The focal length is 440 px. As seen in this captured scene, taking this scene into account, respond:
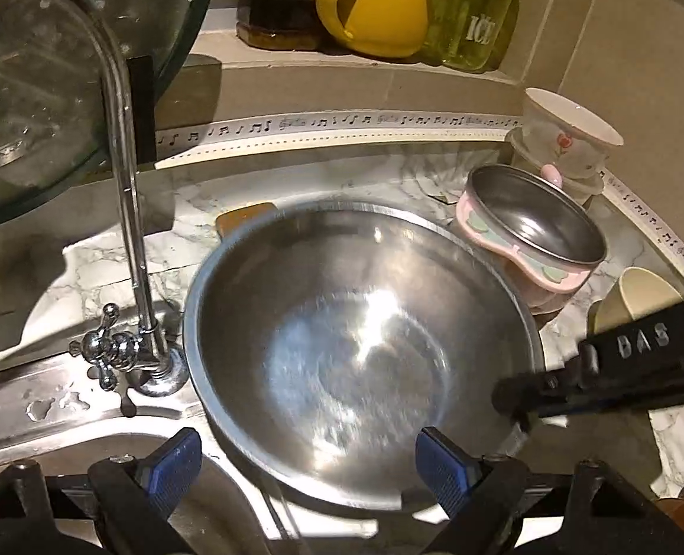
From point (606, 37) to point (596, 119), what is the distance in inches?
4.30

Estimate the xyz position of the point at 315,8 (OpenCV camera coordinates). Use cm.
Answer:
(-1.6, -21.1, 29.9)

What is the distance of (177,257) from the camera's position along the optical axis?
0.997ft

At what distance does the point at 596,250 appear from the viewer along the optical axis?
0.309 m

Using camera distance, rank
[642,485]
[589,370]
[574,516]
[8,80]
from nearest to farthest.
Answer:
[574,516] → [589,370] → [8,80] → [642,485]

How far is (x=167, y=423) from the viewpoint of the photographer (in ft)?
0.774

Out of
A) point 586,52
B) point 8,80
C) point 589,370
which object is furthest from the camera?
point 586,52

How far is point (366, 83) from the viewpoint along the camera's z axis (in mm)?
350

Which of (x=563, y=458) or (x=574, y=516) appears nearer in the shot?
(x=574, y=516)

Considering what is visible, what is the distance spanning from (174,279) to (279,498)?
0.163 metres

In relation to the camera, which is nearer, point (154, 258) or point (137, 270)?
point (137, 270)

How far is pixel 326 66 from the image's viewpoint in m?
0.321

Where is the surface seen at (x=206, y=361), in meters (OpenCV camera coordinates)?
(-0.060, 0.037, 0.187)

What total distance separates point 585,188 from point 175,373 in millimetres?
404

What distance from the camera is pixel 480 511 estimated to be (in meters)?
0.071

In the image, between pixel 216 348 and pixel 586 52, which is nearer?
pixel 216 348

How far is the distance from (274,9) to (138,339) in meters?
0.258

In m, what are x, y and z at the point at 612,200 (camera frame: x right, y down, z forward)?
(0.306, -0.095, 0.429)

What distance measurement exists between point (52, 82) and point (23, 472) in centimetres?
23.6

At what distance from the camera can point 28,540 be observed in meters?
0.048

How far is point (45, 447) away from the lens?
0.205 metres

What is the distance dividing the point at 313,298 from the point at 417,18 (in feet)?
0.861

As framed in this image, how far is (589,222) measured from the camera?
33.3 centimetres
